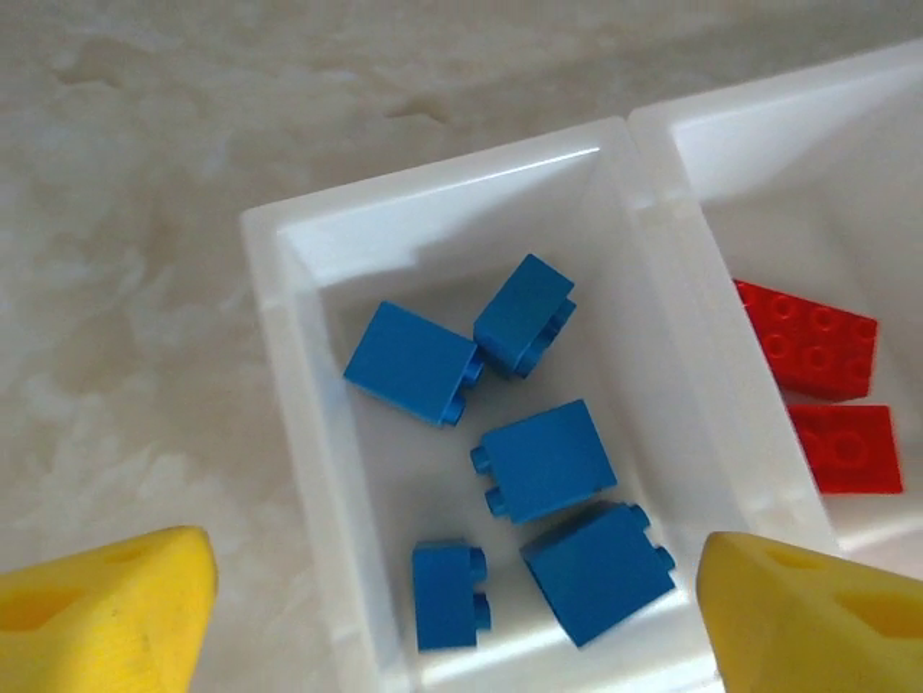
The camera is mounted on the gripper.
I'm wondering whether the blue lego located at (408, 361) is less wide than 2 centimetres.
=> Nope
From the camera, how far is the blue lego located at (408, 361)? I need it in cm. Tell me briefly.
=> About 20.1 centimetres from the camera.
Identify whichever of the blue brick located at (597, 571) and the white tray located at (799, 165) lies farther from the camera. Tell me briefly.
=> Farther: the white tray
